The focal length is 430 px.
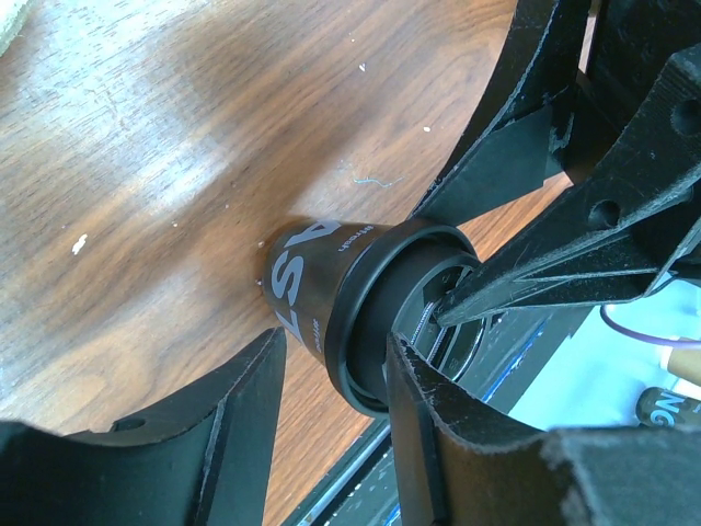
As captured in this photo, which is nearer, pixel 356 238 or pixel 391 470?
pixel 356 238

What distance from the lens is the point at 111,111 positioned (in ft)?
0.587

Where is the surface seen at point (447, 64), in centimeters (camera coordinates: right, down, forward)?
(6.1, -13.6, 28.6)

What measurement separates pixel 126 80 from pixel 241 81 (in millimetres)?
51

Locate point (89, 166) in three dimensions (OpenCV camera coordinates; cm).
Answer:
(-11.3, -4.3, 17.9)

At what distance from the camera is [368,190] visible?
27.2 cm

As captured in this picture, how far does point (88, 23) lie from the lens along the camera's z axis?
167mm

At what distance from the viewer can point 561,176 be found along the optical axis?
0.401 m

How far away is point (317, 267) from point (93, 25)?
0.131 m

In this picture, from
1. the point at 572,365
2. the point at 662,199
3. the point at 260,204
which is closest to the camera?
the point at 662,199

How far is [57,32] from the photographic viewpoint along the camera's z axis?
0.533 ft

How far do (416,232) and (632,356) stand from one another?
25.04 inches

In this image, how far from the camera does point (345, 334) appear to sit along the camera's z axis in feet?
0.508

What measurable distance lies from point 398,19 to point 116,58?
0.522ft

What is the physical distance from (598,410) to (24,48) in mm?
710

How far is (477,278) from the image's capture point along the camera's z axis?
0.158 meters

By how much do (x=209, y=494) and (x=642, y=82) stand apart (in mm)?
152

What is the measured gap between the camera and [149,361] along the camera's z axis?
8.43 inches

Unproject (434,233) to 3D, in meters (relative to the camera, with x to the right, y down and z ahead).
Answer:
(0.030, -0.013, 0.170)

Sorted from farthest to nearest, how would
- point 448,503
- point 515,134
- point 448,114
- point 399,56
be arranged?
point 448,114 > point 399,56 > point 515,134 > point 448,503

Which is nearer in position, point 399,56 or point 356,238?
point 356,238

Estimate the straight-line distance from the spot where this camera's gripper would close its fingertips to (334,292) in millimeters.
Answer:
21

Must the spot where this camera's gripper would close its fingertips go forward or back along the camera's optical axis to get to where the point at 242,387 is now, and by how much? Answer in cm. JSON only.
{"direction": "back", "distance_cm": 5.7}

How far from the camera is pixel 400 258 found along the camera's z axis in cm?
16.2

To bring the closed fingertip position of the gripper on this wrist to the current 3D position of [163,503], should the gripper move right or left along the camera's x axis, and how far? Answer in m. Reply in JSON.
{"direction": "left", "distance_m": 0.018}

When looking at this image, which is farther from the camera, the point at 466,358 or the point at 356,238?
the point at 466,358

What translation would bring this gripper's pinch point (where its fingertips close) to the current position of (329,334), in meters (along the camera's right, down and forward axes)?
(-0.002, 0.001, 0.011)
